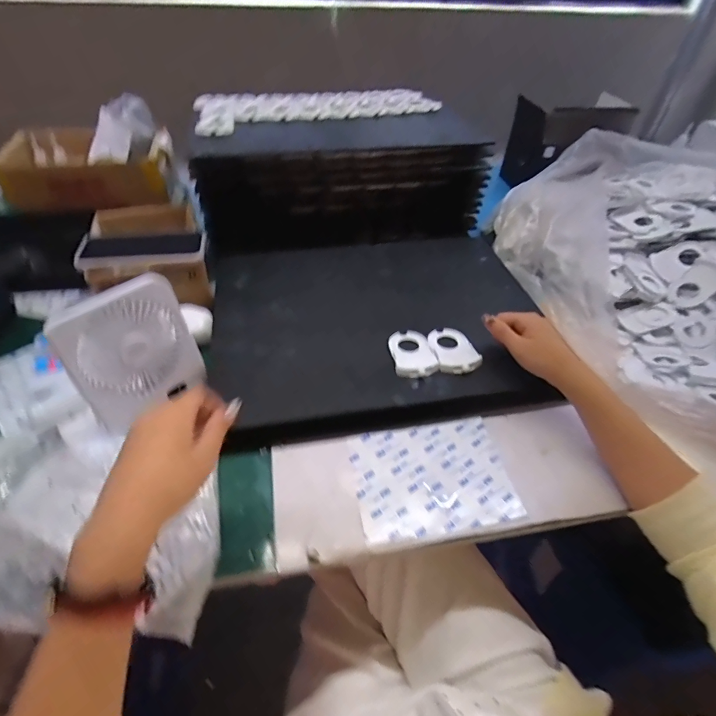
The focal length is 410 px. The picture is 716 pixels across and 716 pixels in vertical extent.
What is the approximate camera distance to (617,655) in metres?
0.59

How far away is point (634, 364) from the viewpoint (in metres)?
0.58

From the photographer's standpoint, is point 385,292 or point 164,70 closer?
point 385,292

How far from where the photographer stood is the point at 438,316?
0.59 meters

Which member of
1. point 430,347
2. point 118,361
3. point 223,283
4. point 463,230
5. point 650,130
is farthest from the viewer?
point 650,130

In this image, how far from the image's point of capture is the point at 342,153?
0.64 metres

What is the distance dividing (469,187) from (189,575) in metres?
0.70

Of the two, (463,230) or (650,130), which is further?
(650,130)

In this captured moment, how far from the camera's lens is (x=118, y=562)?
9.61 inches

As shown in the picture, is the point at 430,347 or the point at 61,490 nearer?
the point at 61,490

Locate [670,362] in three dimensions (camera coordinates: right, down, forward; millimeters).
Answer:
(439, 6, 578)

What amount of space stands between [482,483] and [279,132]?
65.0cm

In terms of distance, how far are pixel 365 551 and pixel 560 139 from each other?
2.953ft

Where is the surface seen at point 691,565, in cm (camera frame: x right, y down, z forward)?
(32.0, 19.9, 39.5)

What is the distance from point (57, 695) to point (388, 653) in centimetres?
34.3

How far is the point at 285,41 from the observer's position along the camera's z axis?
62.37 inches

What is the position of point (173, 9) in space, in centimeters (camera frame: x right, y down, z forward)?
(-66.2, -125.2, 147.7)

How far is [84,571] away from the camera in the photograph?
23.5 cm

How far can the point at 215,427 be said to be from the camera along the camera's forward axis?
343 mm

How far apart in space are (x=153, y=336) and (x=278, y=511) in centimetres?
24.0

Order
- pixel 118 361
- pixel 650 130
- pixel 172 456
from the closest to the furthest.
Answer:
1. pixel 172 456
2. pixel 118 361
3. pixel 650 130

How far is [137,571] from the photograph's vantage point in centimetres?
25.0

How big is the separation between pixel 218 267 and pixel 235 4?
4.508 feet
